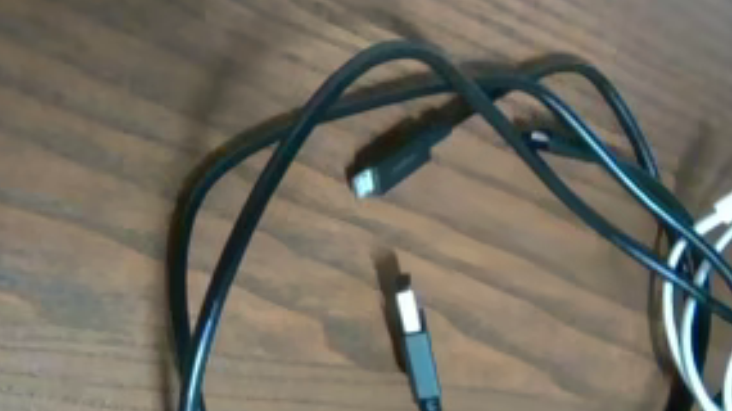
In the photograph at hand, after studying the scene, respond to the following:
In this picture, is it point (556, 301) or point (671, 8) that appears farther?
point (671, 8)

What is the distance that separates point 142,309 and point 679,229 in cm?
18.7

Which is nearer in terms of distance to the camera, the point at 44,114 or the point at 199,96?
the point at 44,114

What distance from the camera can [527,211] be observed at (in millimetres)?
277

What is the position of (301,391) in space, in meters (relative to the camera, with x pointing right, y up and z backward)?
(-0.018, -0.050, -0.224)

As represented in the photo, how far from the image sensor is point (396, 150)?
239 millimetres

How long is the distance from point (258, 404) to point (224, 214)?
5.1 centimetres

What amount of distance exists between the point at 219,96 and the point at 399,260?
0.072 metres

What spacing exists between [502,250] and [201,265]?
4.09 inches

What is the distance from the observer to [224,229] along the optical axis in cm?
21.0

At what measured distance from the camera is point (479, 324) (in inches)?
10.37

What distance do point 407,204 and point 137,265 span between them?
8.5 centimetres

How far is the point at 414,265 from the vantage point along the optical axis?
24.8cm

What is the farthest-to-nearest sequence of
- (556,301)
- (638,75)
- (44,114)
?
(638,75), (556,301), (44,114)

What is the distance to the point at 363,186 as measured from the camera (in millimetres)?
233

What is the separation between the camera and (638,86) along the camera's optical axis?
12.19 inches

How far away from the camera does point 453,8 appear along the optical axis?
0.257 metres

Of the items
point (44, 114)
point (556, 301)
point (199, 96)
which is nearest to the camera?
point (44, 114)

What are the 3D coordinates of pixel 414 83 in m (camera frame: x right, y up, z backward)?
(0.013, 0.034, -0.248)

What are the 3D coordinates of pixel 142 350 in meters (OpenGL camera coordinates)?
(-0.054, -0.035, -0.195)

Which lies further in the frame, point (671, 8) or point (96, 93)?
point (671, 8)

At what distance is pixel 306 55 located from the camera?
225 millimetres

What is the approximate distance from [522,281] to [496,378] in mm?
32
